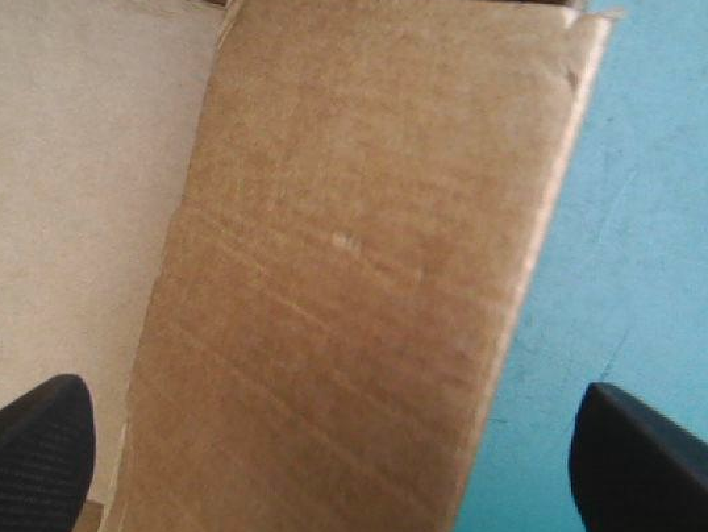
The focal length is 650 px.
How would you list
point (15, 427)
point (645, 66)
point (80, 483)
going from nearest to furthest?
1. point (15, 427)
2. point (80, 483)
3. point (645, 66)

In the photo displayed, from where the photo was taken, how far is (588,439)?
0.118 meters

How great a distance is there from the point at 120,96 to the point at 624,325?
18.3cm

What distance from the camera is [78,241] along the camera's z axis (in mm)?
219

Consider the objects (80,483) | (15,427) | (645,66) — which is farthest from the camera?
(645,66)

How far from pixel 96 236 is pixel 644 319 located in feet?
0.606

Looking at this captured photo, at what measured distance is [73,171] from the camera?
216 millimetres

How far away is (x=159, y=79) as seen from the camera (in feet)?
0.693

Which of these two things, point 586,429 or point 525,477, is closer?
point 586,429

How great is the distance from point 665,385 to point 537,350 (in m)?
0.043

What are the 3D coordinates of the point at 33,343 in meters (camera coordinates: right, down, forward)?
(-0.112, 0.027, 0.224)

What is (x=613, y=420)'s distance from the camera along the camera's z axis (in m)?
0.109

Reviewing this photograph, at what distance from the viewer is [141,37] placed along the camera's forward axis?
209 millimetres

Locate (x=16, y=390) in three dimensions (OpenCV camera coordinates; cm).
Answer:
(-11.9, 4.4, 22.7)

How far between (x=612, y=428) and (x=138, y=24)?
183 mm

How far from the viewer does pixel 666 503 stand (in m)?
0.095

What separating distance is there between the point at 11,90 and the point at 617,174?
201 millimetres

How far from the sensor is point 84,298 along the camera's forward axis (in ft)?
0.727

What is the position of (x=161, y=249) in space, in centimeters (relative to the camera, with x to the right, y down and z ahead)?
(-6.6, -0.6, 21.9)

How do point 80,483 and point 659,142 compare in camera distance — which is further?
point 659,142

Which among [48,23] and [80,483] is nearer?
[80,483]

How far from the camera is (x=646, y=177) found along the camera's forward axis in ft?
0.700

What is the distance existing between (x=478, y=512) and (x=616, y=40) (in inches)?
6.41
